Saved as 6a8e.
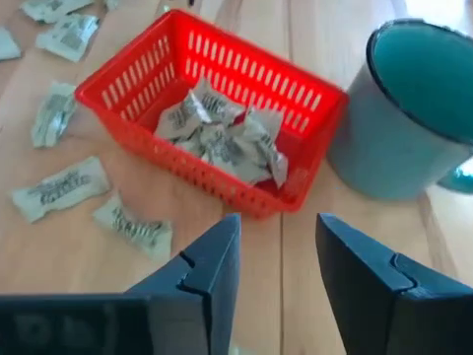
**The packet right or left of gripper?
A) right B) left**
B

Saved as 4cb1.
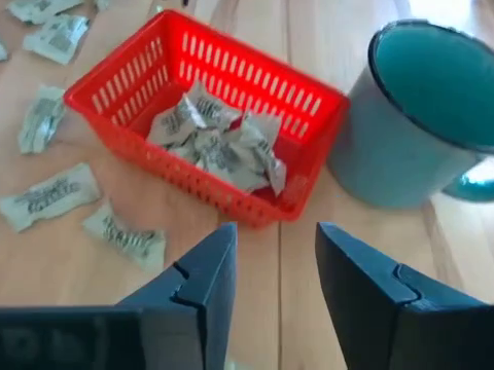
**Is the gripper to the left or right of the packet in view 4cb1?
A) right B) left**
A

